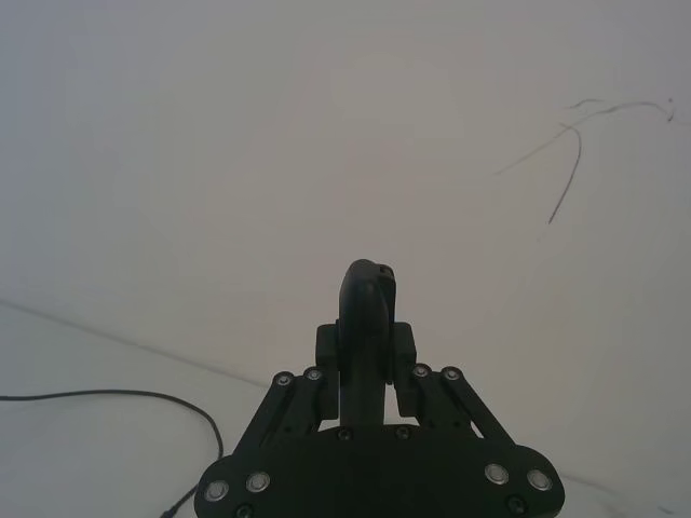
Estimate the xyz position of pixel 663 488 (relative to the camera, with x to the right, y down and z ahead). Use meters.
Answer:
(0.393, 0.286, 0.524)

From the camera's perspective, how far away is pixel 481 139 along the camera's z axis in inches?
18.41

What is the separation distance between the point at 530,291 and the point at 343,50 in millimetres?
349

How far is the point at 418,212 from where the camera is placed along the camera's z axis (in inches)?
19.49

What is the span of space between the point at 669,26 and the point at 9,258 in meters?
0.872

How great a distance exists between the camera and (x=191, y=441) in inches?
17.77

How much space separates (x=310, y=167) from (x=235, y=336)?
252mm

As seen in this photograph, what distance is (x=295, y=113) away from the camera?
49.2 centimetres

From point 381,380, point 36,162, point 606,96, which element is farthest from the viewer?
point 36,162

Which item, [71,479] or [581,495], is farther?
[581,495]

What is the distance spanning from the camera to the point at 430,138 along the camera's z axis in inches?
18.71

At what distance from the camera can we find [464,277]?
0.504 meters

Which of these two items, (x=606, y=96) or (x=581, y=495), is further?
(x=581, y=495)

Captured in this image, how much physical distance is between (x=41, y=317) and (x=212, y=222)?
31.4cm

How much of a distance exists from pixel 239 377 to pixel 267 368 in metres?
0.043

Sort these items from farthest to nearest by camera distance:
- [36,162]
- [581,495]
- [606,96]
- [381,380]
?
[36,162] > [581,495] > [606,96] > [381,380]

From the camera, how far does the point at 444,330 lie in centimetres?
52.5

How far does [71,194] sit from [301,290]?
341mm

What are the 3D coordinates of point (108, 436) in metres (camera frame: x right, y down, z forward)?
(-0.247, 0.184, 0.434)

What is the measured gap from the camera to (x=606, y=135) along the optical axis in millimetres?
449

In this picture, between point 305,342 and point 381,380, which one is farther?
point 305,342

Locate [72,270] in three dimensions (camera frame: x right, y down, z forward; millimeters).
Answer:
(-393, 16, 601)

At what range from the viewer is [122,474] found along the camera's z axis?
1.303 feet
